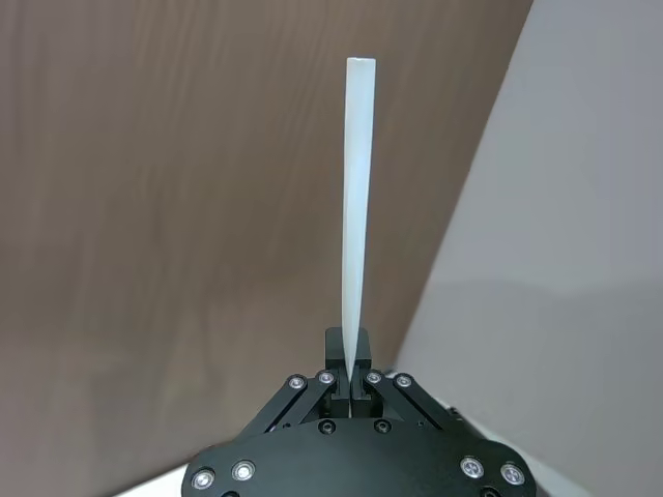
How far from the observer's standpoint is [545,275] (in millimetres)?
622

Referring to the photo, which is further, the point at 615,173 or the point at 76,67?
the point at 615,173

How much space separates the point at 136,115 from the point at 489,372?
2.110 feet

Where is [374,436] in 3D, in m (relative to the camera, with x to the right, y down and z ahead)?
(0.013, 0.053, 0.116)

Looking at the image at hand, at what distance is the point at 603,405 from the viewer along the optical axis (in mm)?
565

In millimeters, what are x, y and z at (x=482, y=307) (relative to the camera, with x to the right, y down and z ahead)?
(258, 96, 692)

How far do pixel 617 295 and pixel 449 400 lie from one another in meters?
0.327

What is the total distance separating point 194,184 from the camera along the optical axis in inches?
12.31

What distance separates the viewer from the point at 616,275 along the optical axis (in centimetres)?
55.6

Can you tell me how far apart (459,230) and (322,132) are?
410 mm

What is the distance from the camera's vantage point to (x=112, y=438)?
345 millimetres

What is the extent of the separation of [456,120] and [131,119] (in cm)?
48.3

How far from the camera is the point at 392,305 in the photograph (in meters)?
0.686

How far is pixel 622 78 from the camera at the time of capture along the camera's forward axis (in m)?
0.555

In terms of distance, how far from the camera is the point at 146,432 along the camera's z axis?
1.221ft

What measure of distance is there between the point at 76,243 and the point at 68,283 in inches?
1.10

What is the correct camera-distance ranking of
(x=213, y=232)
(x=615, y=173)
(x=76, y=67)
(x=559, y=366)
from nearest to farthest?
(x=76, y=67) → (x=213, y=232) → (x=615, y=173) → (x=559, y=366)

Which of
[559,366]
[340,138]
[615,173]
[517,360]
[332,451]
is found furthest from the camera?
[517,360]

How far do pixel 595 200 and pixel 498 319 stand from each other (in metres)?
0.231

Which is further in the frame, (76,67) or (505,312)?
(505,312)

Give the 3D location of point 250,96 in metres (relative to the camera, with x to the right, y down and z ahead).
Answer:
(-0.063, -0.121, 0.320)

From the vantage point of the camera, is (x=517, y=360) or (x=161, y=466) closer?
(x=161, y=466)

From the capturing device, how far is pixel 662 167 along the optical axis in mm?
523
